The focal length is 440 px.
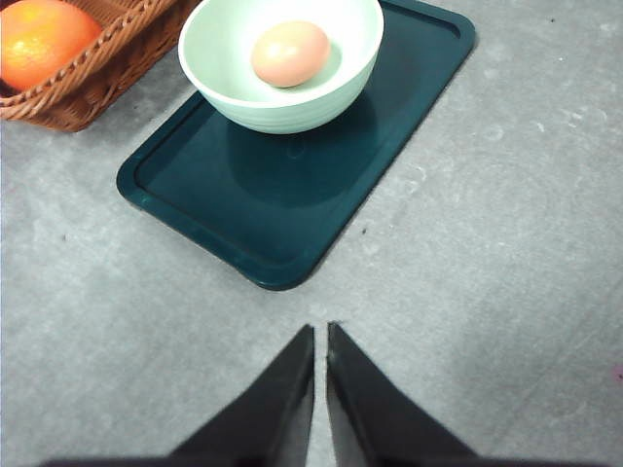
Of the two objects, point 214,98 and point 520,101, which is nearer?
point 214,98

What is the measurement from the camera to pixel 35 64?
301 millimetres

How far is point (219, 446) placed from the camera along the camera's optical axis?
69mm

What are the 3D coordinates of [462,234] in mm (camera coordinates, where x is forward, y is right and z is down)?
(276, 89, 2)

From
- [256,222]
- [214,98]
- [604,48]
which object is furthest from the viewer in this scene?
[604,48]

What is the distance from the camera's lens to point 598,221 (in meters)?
0.27

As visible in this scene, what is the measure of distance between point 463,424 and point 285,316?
0.11 m

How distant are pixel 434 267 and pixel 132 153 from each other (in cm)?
23.0

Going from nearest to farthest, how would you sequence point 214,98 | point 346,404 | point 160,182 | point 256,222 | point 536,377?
point 346,404
point 536,377
point 214,98
point 256,222
point 160,182

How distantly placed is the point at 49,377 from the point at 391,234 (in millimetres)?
222

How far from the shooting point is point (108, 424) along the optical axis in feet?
0.80

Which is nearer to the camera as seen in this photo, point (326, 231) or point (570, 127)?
point (326, 231)

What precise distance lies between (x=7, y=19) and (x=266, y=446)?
369 mm

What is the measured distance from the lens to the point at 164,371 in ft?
0.84

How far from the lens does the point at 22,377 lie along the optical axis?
0.26 m

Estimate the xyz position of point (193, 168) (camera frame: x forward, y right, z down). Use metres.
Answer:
(0.317, -0.091, -0.046)

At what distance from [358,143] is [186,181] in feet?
0.41

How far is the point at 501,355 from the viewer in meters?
0.24

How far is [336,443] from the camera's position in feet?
0.34

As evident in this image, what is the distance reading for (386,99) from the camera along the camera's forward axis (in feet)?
1.08

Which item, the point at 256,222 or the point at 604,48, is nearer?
the point at 256,222

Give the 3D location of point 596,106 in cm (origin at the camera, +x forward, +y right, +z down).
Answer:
(31.0, 19.4, -8.8)

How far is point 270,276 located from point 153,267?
81mm
